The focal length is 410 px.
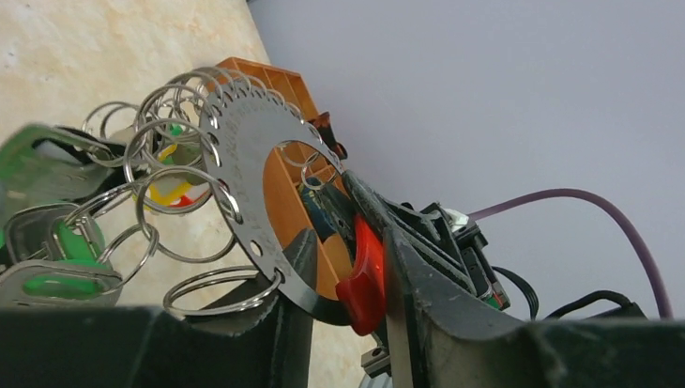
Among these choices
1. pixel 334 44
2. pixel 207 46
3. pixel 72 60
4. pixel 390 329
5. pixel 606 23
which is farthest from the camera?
pixel 334 44

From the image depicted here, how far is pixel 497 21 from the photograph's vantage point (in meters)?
0.682

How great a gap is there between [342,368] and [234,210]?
490 mm

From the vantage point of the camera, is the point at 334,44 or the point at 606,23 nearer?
the point at 606,23

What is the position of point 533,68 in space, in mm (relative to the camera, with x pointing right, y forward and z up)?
(323, 670, 213)

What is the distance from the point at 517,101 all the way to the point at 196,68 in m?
0.514

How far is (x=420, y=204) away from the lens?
2.432 feet

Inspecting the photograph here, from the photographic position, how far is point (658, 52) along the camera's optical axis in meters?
0.613

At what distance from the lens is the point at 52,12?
0.320 metres

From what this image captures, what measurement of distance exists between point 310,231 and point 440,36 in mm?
674

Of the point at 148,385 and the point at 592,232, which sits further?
the point at 592,232

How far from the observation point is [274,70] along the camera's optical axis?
60.5 cm

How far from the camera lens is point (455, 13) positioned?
2.302ft

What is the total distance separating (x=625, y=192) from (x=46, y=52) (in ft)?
2.522

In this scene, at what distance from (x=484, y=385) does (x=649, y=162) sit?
75.7 cm

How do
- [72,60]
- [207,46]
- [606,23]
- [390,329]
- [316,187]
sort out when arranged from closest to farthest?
[390,329]
[316,187]
[72,60]
[207,46]
[606,23]

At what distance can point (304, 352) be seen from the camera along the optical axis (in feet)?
0.361

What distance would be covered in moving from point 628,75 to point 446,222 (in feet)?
1.866

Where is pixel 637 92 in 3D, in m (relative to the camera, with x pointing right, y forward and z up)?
(0.470, 0.626, 0.161)

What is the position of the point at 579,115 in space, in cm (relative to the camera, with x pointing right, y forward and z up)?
(39.1, 65.4, 13.0)

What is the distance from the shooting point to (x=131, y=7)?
421 mm

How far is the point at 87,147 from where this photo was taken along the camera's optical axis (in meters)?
0.161

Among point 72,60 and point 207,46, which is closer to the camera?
point 72,60
